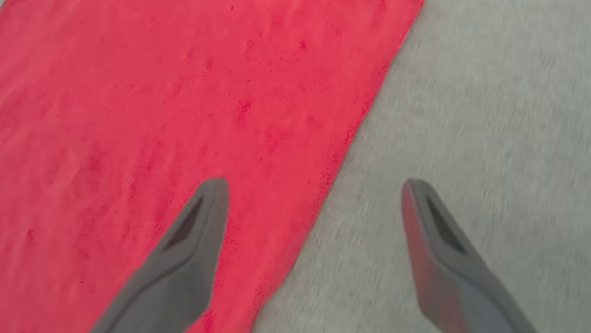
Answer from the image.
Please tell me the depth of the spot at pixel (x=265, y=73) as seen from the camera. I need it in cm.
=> 28.0 cm.
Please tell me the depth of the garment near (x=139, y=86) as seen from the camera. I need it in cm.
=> 29.8 cm.
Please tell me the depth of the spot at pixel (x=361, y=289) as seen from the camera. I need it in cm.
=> 22.5 cm.
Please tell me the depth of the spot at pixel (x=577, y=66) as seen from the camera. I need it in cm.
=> 24.5 cm.
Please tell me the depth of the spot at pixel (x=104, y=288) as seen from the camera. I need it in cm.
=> 25.2 cm.
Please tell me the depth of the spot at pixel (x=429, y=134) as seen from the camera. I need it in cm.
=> 24.4 cm.
